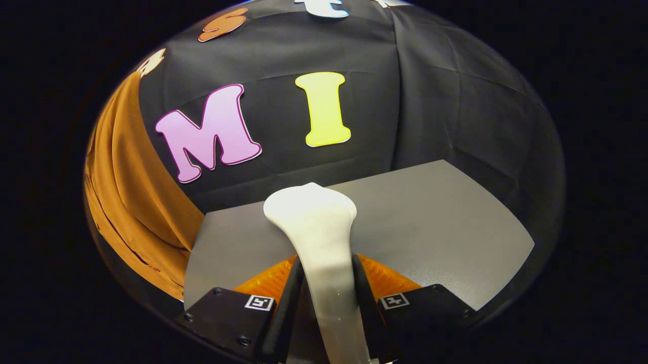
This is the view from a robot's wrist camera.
Operator: Give me the depth of the surface at (404,208).
[A] 0.410 metres
[B] 0.203 metres
Robot: B
Operator: Give me the depth of the grey tabletop at (430,222).
[A] 0.312 metres
[B] 0.176 metres
[C] 0.056 metres
[D] 0.099 metres
Robot: B
Operator: Give me the depth of the surface at (400,290).
[A] 0.123 metres
[B] 0.201 metres
[C] 0.075 metres
[D] 0.329 metres
Robot: C
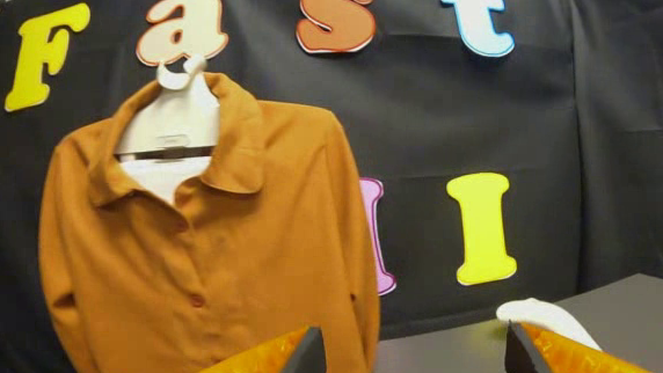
Operator: Give me the depth of the surface at (182,153).
[A] 0.237 metres
[B] 0.760 metres
[C] 0.132 metres
[D] 0.424 metres
Robot: D
Operator: Give me the depth of the orange-brown buttoned shirt at (208,260).
[A] 0.846 metres
[B] 0.401 metres
Robot: B
Operator: Give me the depth of the white torso form at (170,122).
[A] 0.433 metres
[B] 0.273 metres
Robot: A
